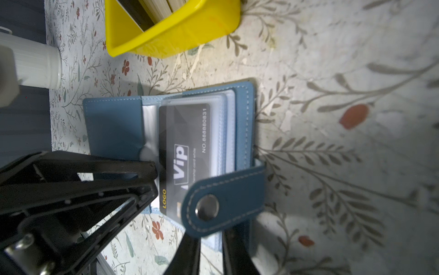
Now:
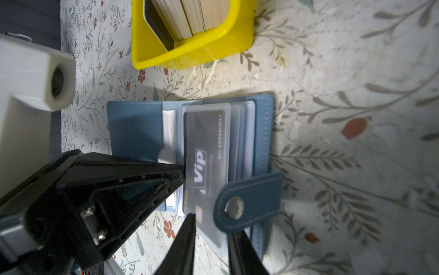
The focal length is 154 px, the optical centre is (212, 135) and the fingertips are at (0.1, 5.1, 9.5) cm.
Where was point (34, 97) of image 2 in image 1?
out of view
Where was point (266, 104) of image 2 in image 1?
[246, 92]
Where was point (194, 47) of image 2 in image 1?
[169, 25]
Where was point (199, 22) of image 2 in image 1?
[180, 2]
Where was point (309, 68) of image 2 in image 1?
[302, 48]
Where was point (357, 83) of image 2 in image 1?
[357, 63]
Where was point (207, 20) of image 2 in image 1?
out of view
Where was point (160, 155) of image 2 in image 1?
[142, 151]
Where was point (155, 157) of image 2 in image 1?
[137, 153]
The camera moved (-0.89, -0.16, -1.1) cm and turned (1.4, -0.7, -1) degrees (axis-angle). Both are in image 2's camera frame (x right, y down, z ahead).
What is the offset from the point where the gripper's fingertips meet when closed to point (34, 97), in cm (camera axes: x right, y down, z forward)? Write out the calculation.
Same point in image 1: out of view, so can't triangulate
Depth by eye ≈ 7.5 cm
Right of the camera ≈ -8.8 cm
Down from the camera ≈ -1.7 cm
Offset = (right, down, depth) - fingertips = (-8.8, -1.7, 7.5) - (0.1, 5.1, 9.5) = (-8.9, -6.8, -2.0) cm
Would closing now pinch that exact spot? no
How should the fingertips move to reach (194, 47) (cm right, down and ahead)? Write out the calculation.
Same point in image 1: (169, 25)
Lens distortion: small
Without the rotation = (169, 25) rotated by (-1.4, 0.7, 1) degrees = (174, 30)
Disparity in x = 174 - 194 = -20 px
Pixels from centre = 174 - 212 = -38 px
Depth = (focal length * move right - pixels from centre * move ahead) / disparity = (154 * (-0.89) - (-38) * (-1.1)) / (-20) = (-137.06 - 41.8) / (-20) = -178.86 / (-20) = 8.9 cm
Right of the camera ≈ -1.1 cm
Down from the camera ≈ -4.8 cm
Offset = (right, down, depth) - fingertips = (-1.1, -4.8, 8.9) - (0.1, 5.1, 9.5) = (-1.2, -9.9, -0.6) cm
Would closing now pinch that exact spot? no
